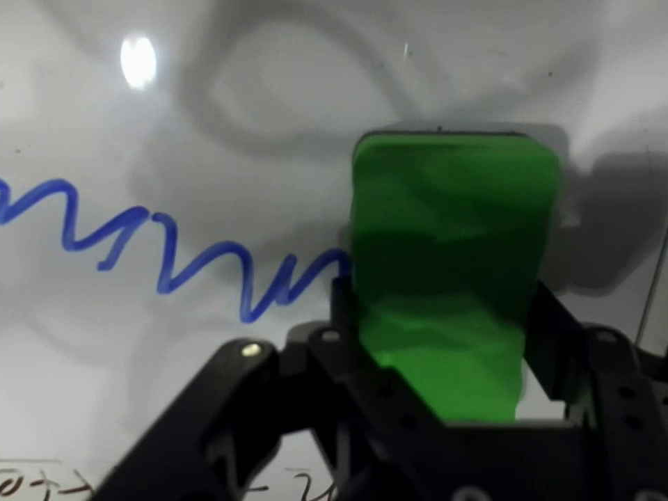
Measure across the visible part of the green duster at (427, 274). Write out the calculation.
Real size ≈ 5.3 cm
Edge pixels: (353, 271), (537, 279)
Size in pixels = √((537 - 353)² + (279 - 271)²) = 184 px
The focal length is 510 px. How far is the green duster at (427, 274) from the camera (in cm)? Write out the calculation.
Distance from the camera = focal length · real size / size in pixels = 510 · 5.3 / 184 = 14.7 cm
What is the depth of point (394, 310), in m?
0.151
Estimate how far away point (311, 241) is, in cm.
17.1
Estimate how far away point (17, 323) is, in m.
0.192
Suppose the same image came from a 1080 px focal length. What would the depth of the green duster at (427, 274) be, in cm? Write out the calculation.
Distance from the camera = focal length · real size / size in pixels = 1080 · 5.3 / 184 = 31.1 cm
